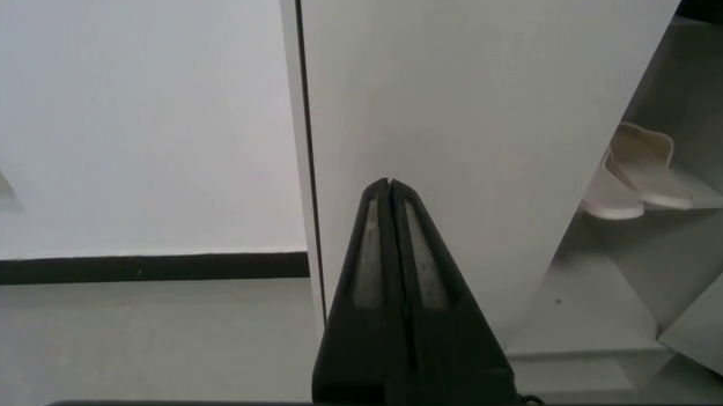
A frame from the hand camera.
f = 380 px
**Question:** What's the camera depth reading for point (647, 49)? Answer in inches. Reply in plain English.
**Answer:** In this image, the depth of point (647, 49) is roughly 9.8 inches.

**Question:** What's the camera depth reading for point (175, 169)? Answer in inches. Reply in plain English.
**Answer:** In this image, the depth of point (175, 169) is roughly 22.9 inches.

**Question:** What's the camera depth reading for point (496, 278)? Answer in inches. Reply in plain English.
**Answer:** In this image, the depth of point (496, 278) is roughly 15.3 inches.

